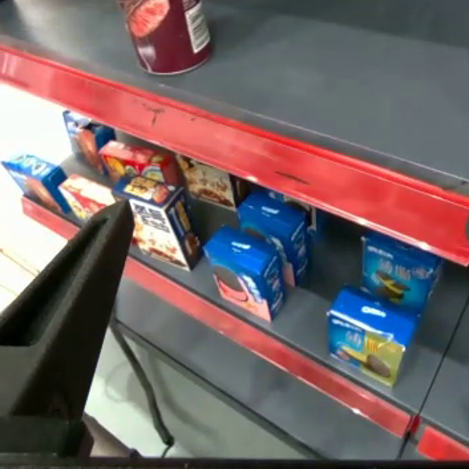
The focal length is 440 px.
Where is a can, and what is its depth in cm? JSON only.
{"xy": [165, 23], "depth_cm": 33.6}
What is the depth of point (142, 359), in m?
1.28
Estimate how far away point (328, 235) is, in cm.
74.9
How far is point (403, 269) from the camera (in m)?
0.57
